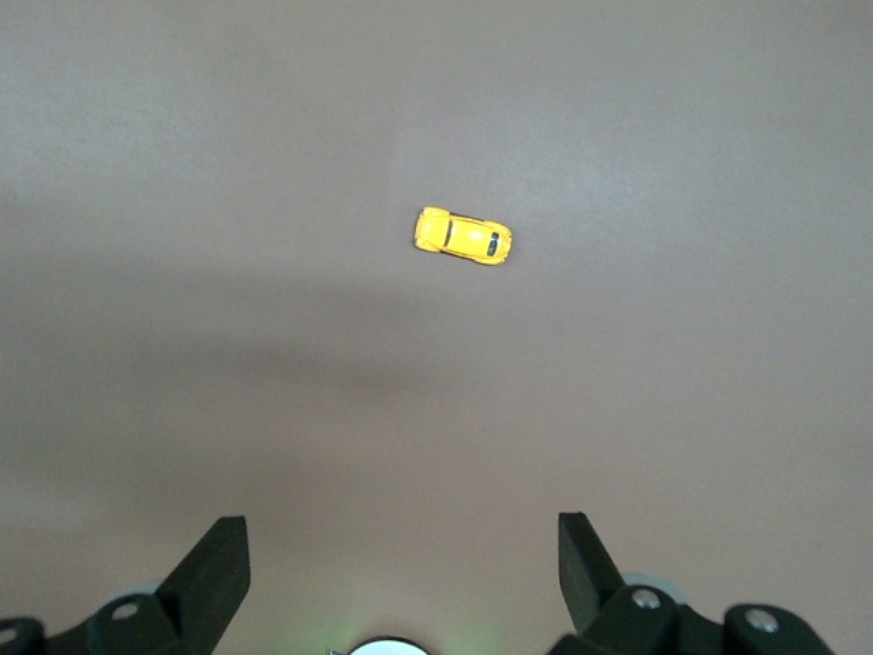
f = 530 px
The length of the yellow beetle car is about 10.5 centimetres.
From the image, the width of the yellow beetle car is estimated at 4.3 centimetres.
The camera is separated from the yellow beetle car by 55.1 centimetres.
